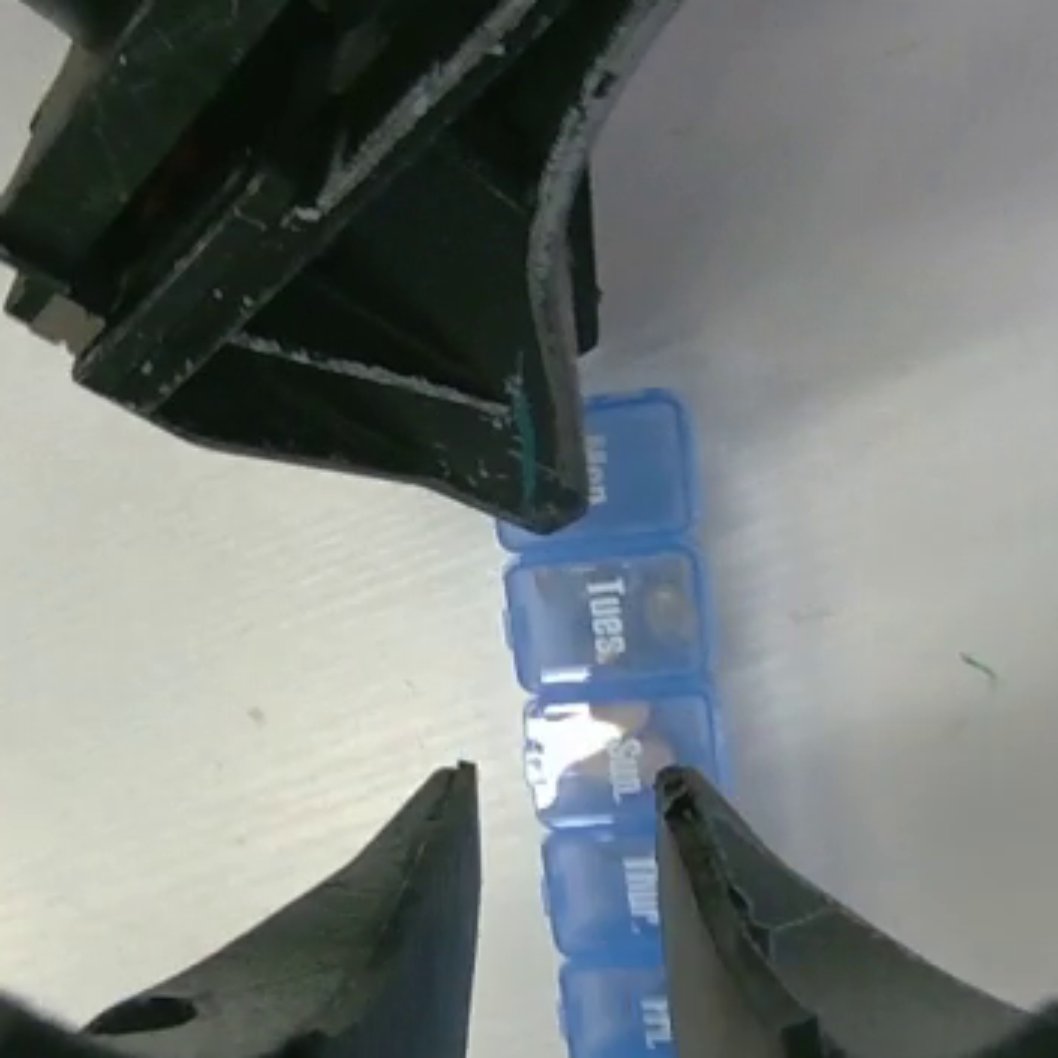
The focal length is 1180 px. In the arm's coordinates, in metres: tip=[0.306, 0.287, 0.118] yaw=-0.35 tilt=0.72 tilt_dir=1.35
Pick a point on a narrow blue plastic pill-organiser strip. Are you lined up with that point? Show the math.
Narrow blue plastic pill-organiser strip: at (605, 599)
Going straight down, the gripper lands at: (619, 669)
Offset right in the picture: about -0.003 m
Offset up in the picture: about 0.013 m
Picture right, in the arm's axes = (cos(yaw), sin(yaw)) = (cos(-0.35), sin(-0.35)) = (0.939, -0.343)
Picture up, in the arm's axes = (-sin(yaw), cos(yaw)) = (0.343, 0.939)
Move = offset right * picture right + offset up * picture up = -0.003 * (0.939, -0.343) + 0.013 * (0.343, 0.939) = (0.002, 0.013) m
Goal = tip + move = (0.306, 0.287) + (0.002, 0.013) = (0.308, 0.300) m
Length of the move = sqrt(0.002^2 + 0.013^2) = 0.013 m
Lined up (within 0.02 m)? 0.013 < 0.02, so yes
